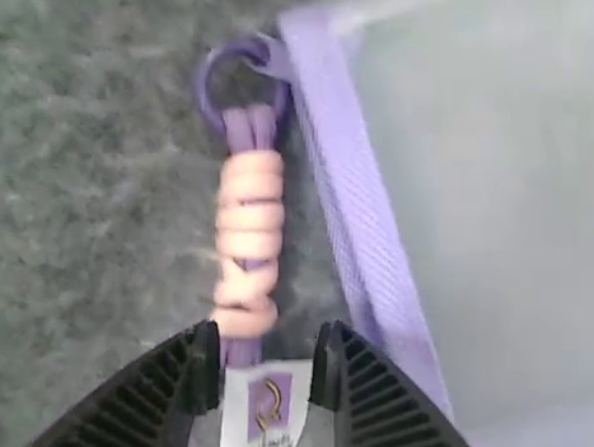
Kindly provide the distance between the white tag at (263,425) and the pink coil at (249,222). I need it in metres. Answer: Approximately 0.051 metres.
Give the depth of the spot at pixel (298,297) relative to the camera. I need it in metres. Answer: It's about 0.144 metres away.
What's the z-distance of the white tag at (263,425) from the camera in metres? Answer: 0.136 metres from the camera.
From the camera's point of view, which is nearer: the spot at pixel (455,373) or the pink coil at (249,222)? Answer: Going with the pink coil at (249,222).
